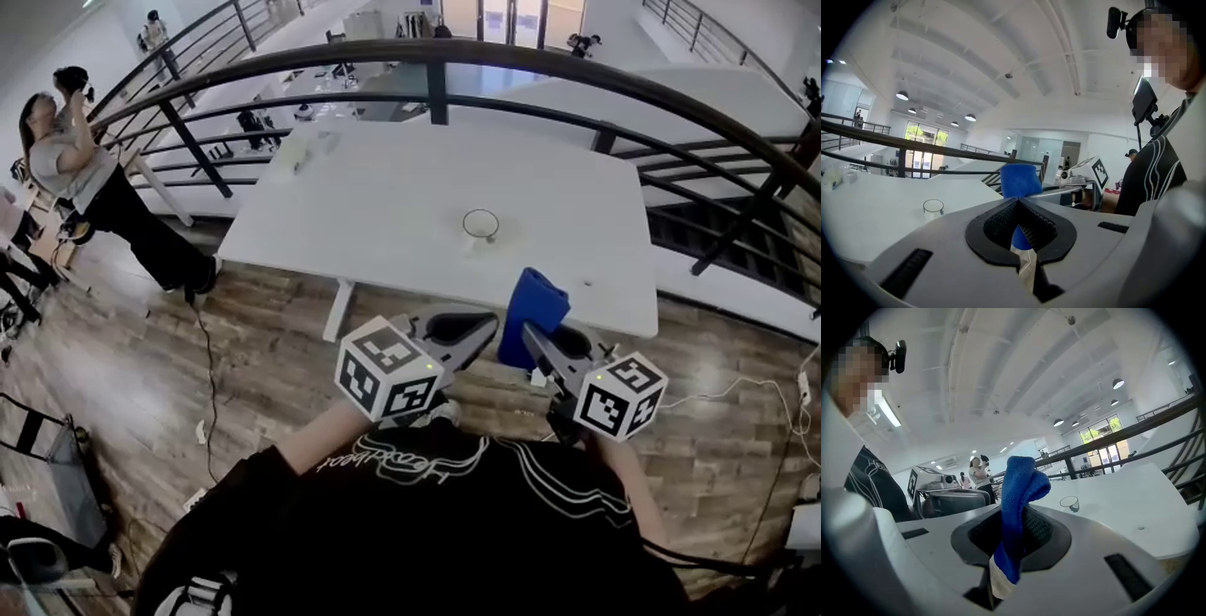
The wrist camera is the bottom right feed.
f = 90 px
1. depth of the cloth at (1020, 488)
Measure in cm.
9.1 centimetres
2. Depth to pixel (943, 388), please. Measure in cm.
171.2 centimetres
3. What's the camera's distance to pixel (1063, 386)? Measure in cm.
334.3 centimetres
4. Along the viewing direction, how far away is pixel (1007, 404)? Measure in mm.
3903 millimetres
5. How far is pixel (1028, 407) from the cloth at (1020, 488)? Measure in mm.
5464 millimetres
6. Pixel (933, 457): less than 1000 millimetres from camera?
no
